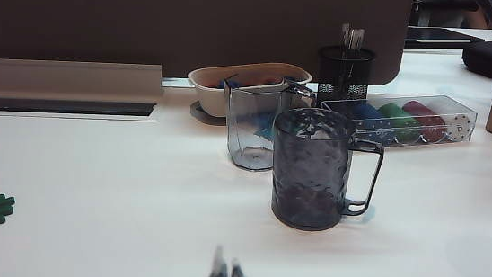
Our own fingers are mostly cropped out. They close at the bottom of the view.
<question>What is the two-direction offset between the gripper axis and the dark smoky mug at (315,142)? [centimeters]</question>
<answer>right by 4.8 centimetres, down by 12.7 centimetres</answer>
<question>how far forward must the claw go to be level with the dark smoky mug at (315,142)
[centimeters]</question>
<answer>22.8 centimetres</answer>
